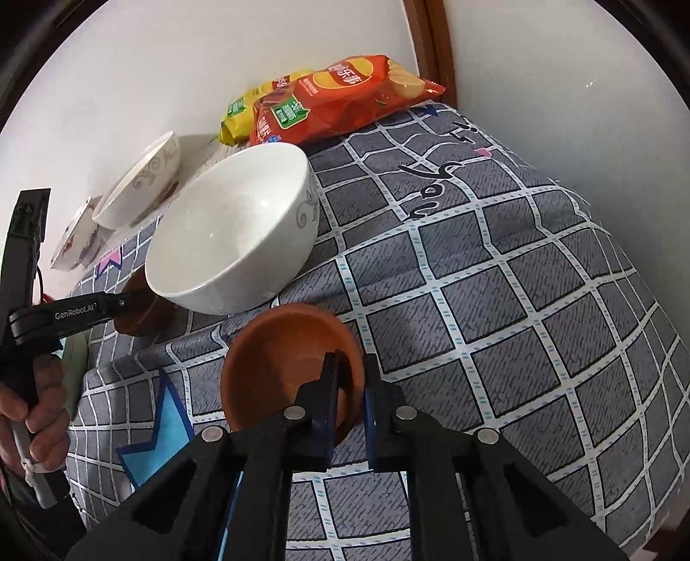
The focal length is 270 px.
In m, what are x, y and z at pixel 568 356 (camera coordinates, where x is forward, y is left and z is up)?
(0.095, -0.107, -0.031)

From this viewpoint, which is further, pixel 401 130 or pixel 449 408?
pixel 401 130

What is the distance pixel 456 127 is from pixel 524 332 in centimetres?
20.8

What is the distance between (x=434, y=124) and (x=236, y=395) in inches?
11.14

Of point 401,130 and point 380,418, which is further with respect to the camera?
point 401,130

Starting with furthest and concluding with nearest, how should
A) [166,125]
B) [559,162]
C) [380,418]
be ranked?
[166,125], [559,162], [380,418]

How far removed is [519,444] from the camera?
0.09 meters

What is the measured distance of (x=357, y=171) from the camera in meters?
0.20

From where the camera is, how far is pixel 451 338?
12.2cm

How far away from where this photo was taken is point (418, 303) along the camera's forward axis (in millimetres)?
136

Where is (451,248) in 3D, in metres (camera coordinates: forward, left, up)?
(0.142, -0.057, 0.026)

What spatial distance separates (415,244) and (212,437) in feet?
0.43

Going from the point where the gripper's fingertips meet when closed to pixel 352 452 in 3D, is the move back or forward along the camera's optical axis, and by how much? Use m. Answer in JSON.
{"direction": "back", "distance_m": 0.021}

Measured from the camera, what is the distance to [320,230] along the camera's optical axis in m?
0.18

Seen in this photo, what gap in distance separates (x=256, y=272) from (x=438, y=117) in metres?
0.24

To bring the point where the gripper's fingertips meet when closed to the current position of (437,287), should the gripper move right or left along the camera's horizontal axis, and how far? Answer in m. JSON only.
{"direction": "right", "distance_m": 0.046}

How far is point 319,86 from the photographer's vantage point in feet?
0.68

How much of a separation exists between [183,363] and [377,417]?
5.60 inches

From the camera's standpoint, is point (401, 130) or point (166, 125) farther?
point (166, 125)

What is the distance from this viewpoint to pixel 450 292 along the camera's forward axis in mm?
134

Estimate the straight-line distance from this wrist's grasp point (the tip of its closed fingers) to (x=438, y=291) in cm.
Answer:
6.0

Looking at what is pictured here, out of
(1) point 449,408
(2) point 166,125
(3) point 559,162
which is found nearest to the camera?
(1) point 449,408

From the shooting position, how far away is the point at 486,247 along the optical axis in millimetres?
140

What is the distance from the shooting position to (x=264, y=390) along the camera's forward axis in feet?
0.41

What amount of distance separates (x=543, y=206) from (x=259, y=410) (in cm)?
20.8

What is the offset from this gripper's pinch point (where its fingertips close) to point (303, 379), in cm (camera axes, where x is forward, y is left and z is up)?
(0.0, 2.5, -0.7)

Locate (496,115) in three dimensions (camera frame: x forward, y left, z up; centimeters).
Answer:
(29.8, -22.7, 27.9)
